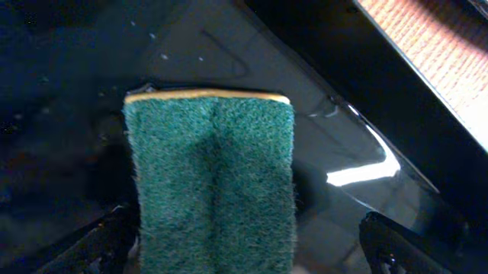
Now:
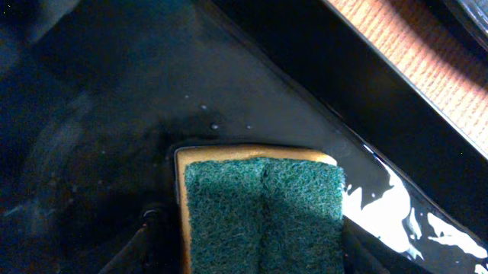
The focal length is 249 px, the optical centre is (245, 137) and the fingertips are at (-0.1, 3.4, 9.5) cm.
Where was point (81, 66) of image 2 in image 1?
out of view
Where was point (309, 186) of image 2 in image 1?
[258, 123]
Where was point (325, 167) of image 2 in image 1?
[274, 104]
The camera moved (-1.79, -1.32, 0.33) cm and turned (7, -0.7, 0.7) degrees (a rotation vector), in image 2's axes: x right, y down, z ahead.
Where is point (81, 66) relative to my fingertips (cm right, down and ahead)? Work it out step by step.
In image 1: out of view, so can't triangulate
Estimated depth ≈ 9.4 cm
Right of the camera = (x - centre x) · depth / focal length = (81 - 245) · 9.4 / 249 = -6.2 cm
Down from the camera = (y - centre y) · depth / focal length = (66 - 137) · 9.4 / 249 = -2.7 cm
From the fingertips = (right, down, depth) - fingertips = (-6.2, -2.7, 9.4) - (-0.1, 3.4, 9.5) = (-6.1, -6.1, -0.1) cm
Would closing now pinch that exact spot? no
